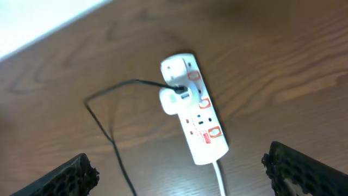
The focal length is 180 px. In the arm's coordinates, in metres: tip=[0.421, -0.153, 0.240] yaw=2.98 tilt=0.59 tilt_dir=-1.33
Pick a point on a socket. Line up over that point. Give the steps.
Socket: at (197, 122)
Where the gripper would land: (205, 130)
Offset right in the image ≈ -0.015 m
Offset up in the image ≈ 0.014 m
Image right, in the arm's axes = (cos(yaw), sin(yaw)) = (cos(2.98), sin(2.98)) = (-0.987, 0.161)
Image up, in the arm's axes = (-sin(yaw), cos(yaw)) = (-0.161, -0.987)
Move = offset right · image right + offset up · image up = -0.015 · (-0.987, 0.161) + 0.014 · (-0.161, -0.987) = (0.013, -0.016) m
New position = tip + move = (0.421, -0.153) + (0.013, -0.016) = (0.434, -0.169) m
Length of the move = √(0.013² + (-0.016)²) = 0.021 m
Lined up before moving (within 0.02 m)? 0.021 ≥ 0.02, so no
